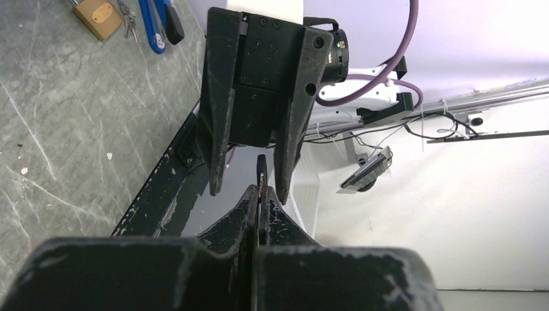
How far is it, along the gripper's heading, from the fingertips to the brass padlock at x=98, y=13 in cm?
Roughly 33.8 centimetres.
For alignment with the brass padlock at x=98, y=13, what lateral step should the arm take in cm?
25.6 centimetres left.
